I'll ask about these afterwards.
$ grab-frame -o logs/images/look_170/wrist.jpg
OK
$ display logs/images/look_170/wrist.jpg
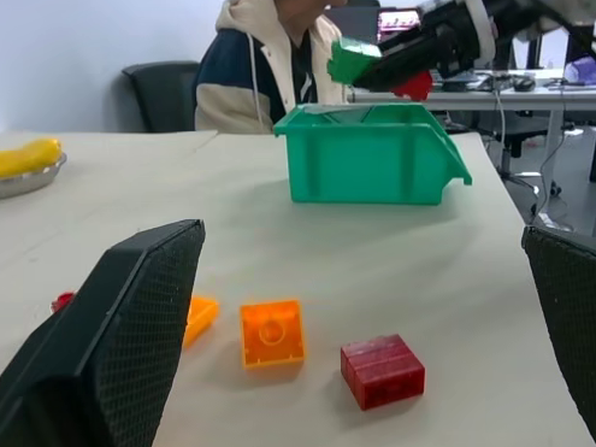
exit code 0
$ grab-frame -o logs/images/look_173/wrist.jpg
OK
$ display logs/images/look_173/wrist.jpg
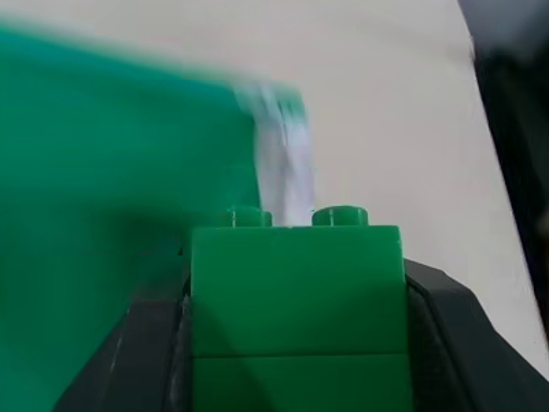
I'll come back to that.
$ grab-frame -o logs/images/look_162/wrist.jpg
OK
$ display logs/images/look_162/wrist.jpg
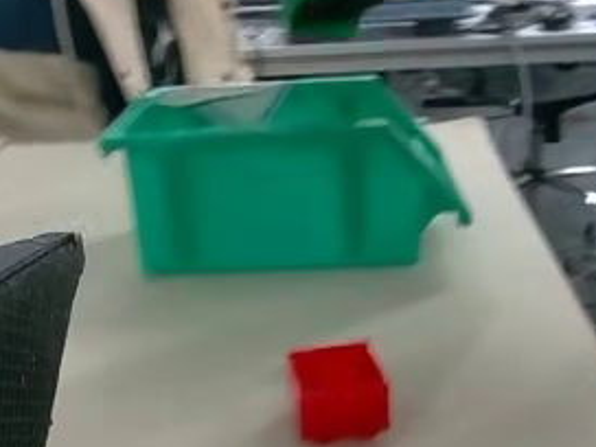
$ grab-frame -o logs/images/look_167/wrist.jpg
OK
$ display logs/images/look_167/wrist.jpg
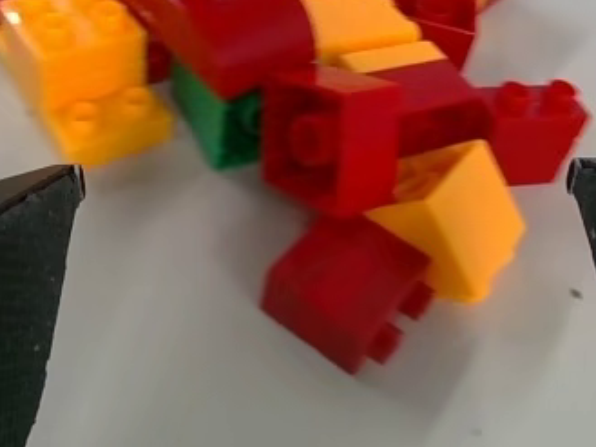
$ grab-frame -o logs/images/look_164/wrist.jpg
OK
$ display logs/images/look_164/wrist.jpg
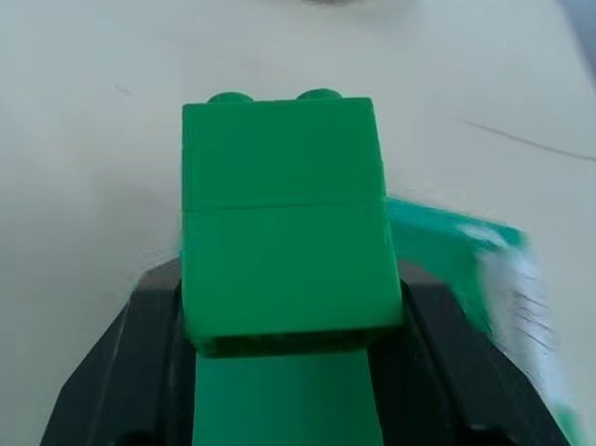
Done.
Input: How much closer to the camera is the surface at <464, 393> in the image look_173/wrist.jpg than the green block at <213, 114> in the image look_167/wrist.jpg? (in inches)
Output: 5 inches
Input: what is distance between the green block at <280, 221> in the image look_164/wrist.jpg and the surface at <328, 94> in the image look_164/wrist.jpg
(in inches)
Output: 1 inch
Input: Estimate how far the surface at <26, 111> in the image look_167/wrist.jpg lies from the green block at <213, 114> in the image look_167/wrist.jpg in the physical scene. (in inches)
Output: 2 inches
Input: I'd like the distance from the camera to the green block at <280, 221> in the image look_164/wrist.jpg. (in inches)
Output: 3 inches
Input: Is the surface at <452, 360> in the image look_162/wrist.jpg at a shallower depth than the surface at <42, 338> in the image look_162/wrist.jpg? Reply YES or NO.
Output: NO
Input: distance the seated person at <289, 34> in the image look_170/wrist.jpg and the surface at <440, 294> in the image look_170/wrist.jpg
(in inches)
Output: 34 inches
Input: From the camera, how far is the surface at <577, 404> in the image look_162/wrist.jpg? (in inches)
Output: 14 inches
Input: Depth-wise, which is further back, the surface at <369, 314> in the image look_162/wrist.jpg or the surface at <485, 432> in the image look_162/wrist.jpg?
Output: The surface at <369, 314> in the image look_162/wrist.jpg
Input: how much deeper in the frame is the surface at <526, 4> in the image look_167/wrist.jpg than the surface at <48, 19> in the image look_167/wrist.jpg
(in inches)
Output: 4 inches
